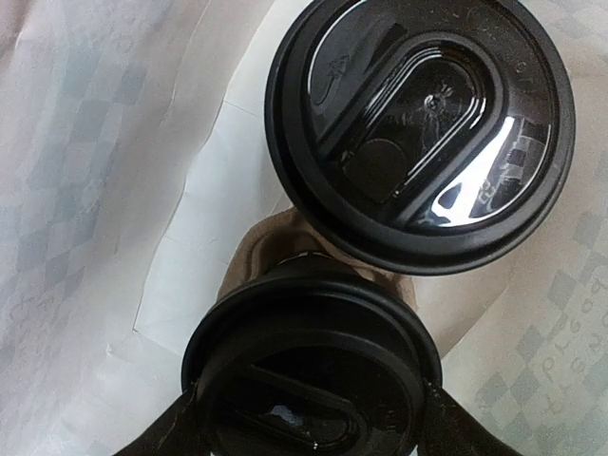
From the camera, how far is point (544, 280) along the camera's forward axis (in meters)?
0.16

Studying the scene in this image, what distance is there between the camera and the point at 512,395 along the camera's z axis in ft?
0.55

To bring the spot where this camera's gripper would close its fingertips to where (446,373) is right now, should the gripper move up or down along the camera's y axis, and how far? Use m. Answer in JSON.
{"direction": "down", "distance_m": 0.041}

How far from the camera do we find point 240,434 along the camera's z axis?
7.8 cm

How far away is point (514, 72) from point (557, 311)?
0.512 feet

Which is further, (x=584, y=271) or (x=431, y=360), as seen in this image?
(x=584, y=271)

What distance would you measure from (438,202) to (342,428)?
0.239ft

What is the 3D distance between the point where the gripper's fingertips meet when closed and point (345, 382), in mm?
23

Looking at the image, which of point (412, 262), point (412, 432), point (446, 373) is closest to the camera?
point (412, 432)

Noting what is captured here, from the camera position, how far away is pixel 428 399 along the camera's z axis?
0.08 meters

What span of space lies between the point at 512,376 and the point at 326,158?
18.9 centimetres

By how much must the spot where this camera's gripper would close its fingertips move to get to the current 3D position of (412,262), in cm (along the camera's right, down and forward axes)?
(3.1, -4.4, 0.3)

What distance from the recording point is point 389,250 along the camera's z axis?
0.322 feet

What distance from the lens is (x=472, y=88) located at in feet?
0.28

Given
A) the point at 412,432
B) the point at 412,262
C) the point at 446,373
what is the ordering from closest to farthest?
1. the point at 412,432
2. the point at 412,262
3. the point at 446,373

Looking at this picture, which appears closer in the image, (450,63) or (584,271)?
(450,63)

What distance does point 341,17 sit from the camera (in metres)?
0.09

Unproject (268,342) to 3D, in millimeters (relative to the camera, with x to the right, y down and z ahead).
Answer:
(-10, 26, 74)

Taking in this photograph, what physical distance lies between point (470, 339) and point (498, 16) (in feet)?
0.59

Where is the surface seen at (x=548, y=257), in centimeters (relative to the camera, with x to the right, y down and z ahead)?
(14.6, 1.4, 15.9)

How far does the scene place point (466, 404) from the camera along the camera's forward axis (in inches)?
7.19

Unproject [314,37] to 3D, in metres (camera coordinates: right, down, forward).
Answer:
(0.002, -0.063, 0.090)

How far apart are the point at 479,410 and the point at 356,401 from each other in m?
0.17

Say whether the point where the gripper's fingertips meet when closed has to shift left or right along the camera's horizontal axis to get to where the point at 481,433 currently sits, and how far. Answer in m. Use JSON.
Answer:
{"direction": "right", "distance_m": 0.039}

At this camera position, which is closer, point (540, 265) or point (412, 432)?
point (412, 432)

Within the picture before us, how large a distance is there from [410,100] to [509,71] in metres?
0.04

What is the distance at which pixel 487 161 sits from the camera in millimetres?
88
